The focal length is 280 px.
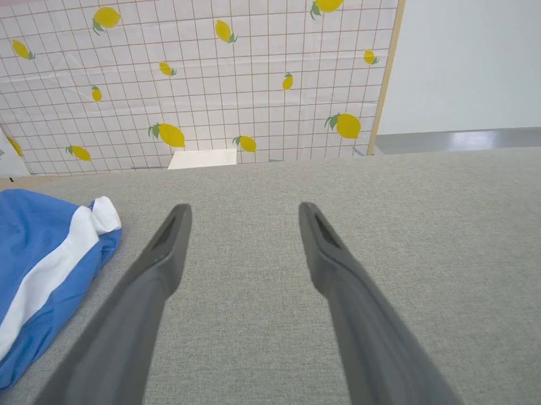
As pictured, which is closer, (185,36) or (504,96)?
(185,36)

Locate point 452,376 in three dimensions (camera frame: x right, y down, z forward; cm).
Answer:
(12.3, 11.9, 20.1)

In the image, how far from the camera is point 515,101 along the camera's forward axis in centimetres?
110.9

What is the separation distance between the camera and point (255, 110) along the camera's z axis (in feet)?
2.794

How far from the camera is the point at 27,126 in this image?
0.792m

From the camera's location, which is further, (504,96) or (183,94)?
(504,96)

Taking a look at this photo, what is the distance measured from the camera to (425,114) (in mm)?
1103

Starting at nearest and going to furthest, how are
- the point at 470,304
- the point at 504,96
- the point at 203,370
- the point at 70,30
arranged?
the point at 203,370 < the point at 470,304 < the point at 70,30 < the point at 504,96

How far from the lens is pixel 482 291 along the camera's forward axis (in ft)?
0.828

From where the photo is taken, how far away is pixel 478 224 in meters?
0.317

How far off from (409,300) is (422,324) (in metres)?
0.020

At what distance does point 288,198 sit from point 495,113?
3.925ft

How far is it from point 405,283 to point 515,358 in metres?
0.084

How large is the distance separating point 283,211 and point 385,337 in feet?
0.880

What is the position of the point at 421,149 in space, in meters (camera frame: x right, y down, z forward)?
(0.608, -0.217, 1.193)

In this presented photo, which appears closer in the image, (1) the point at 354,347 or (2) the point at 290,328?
(1) the point at 354,347

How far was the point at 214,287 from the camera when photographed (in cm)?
24.7

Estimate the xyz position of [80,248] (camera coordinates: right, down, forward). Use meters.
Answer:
(-0.173, 0.043, 0.231)

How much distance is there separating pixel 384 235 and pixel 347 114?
0.679 m

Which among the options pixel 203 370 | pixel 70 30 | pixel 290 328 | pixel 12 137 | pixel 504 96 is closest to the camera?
pixel 203 370

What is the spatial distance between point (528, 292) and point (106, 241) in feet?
1.272

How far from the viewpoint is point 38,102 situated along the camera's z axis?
0.750m

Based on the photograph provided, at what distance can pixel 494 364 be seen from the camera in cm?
20.8
